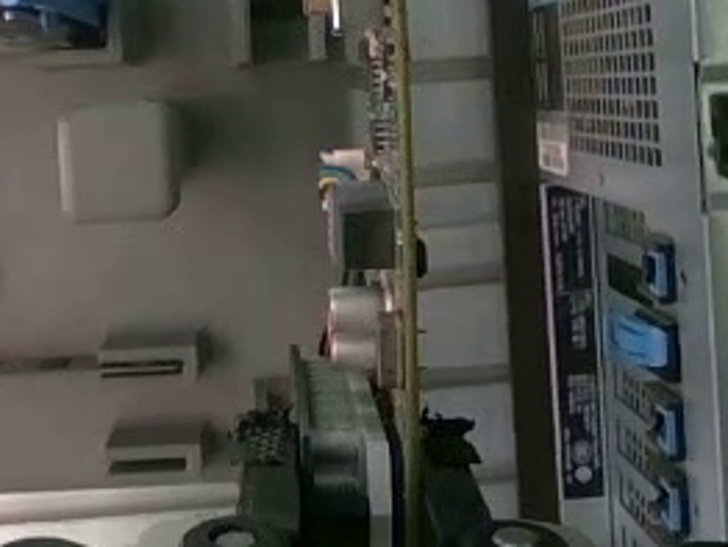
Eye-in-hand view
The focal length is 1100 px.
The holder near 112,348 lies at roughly 0.396 meters from the camera.
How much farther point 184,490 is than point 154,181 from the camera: 0.166 meters.
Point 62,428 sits 0.420 meters from the camera.
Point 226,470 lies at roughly 0.421 meters from the camera.
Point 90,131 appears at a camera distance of 0.268 meters.
